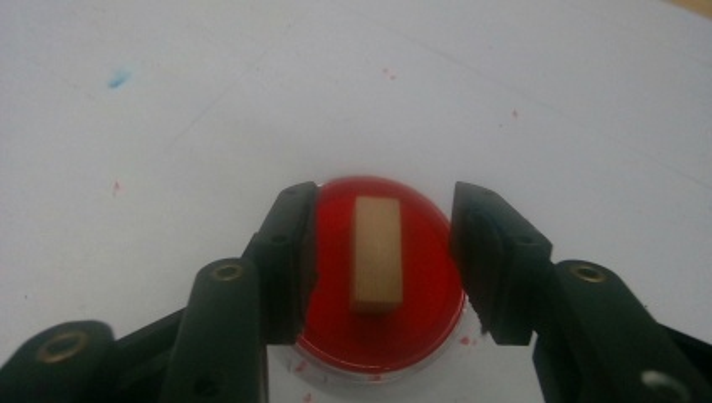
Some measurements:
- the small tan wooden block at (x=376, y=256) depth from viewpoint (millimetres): 115
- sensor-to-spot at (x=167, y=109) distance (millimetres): 176
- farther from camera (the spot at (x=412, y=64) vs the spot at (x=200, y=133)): spot at (x=412, y=64)
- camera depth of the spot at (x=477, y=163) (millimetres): 185
